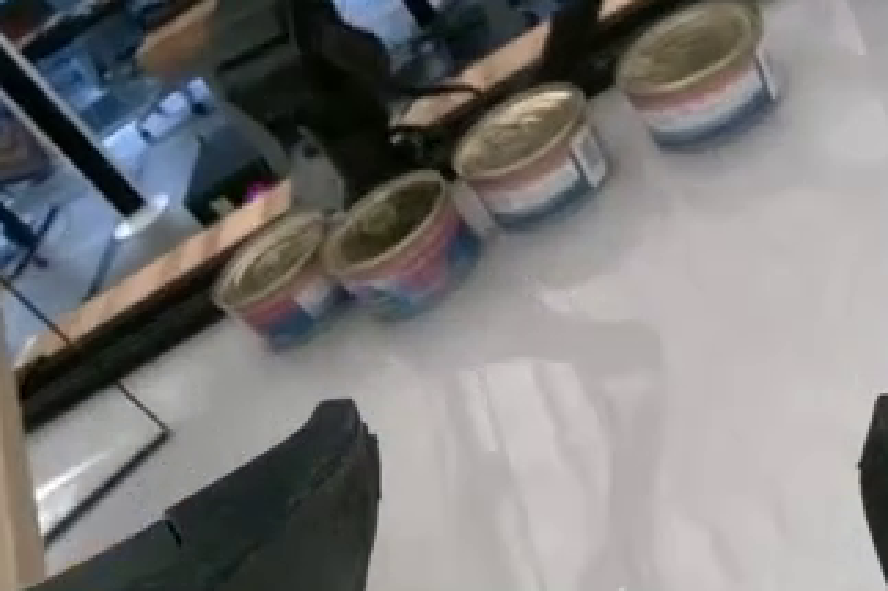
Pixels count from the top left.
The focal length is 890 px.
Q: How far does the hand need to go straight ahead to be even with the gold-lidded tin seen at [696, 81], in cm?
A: 37.7 cm
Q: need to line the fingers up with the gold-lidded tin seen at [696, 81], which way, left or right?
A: Right
